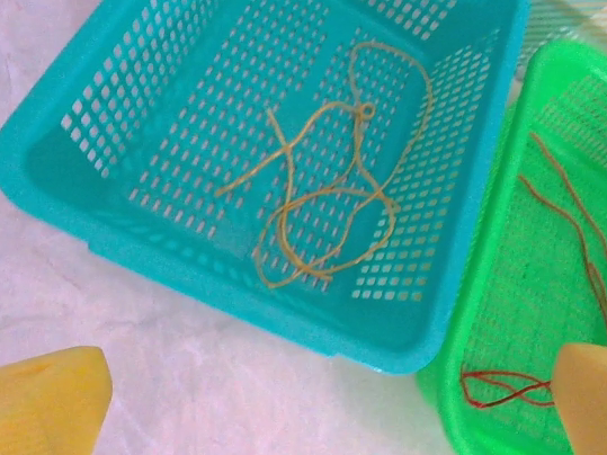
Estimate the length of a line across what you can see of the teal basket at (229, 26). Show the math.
Real span ≈ 26.9 cm
Opposite edges: (66, 49), (487, 171)
Span in the image = √((487 − 66)² + (171 − 49)²) = 438 px
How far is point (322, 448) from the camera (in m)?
0.33
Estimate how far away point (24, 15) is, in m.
0.33
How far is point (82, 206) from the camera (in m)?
0.22
